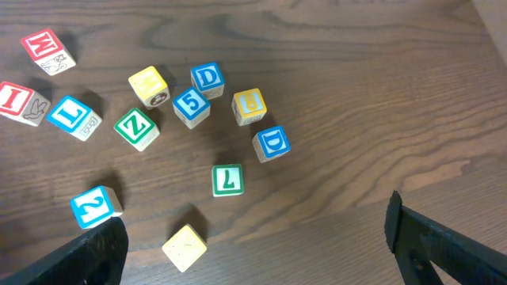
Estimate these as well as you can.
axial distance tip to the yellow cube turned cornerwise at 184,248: 0.104 metres
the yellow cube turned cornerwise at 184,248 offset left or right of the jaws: Left: 0.063 metres
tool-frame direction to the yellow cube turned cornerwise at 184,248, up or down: Down
